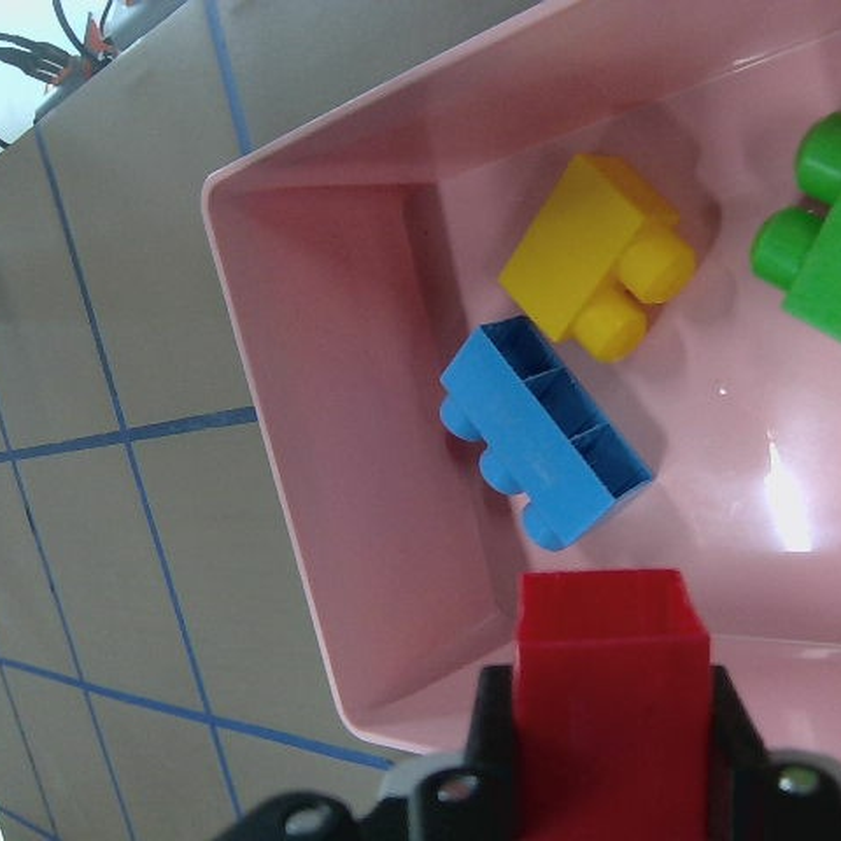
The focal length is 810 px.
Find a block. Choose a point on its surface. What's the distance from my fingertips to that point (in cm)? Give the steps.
Where the fingertips would meet: at (603, 713), depth: about 16.0 cm
Block: at (514, 398), depth: about 34.1 cm
Forward = object depth - fingertip depth = 34.1 - 16.0 = 18.1 cm
Right of the fingertips: about -2.4 cm
Down from the fingertips: about -6.7 cm
Distance = sqrt(forward^2 + right^2 + down^2) = sqrt(18.1^2 + (-2.4)^2 + (-6.7)^2) = 19.4 cm
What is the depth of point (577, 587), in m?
0.149
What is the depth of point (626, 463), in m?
0.348
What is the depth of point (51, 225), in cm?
61.9
